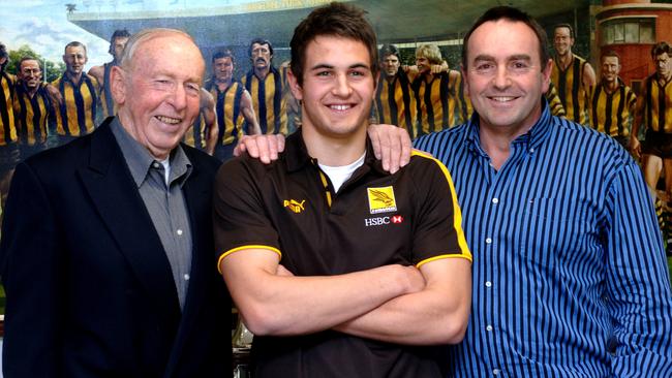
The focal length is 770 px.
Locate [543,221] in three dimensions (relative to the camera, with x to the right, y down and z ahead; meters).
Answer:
(0.54, 0.08, 2.00)

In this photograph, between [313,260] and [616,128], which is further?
[616,128]

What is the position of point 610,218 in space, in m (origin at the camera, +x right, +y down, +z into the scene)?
(0.72, 0.08, 2.02)

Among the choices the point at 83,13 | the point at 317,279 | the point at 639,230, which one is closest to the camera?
the point at 317,279

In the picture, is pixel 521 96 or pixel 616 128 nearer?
pixel 521 96

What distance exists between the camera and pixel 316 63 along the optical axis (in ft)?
5.97

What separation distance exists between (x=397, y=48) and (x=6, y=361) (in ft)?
6.96

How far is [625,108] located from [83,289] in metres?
2.50

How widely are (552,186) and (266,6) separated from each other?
1.74m

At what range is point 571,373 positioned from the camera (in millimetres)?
1952

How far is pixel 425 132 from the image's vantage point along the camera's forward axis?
3.36 meters

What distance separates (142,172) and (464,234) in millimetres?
850

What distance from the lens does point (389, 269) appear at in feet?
5.58

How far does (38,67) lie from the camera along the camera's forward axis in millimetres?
3295

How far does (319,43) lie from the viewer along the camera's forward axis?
5.98ft

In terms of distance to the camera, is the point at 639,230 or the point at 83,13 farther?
the point at 83,13

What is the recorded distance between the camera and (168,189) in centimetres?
196

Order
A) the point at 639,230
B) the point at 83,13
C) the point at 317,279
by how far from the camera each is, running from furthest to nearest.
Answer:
1. the point at 83,13
2. the point at 639,230
3. the point at 317,279

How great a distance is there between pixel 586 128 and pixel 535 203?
0.30 metres

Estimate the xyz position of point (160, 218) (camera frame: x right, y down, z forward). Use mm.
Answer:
(-434, 73, 1902)

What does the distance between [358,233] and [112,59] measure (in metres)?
1.98

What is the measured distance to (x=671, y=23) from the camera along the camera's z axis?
3.36 metres

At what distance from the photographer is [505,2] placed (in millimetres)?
3359
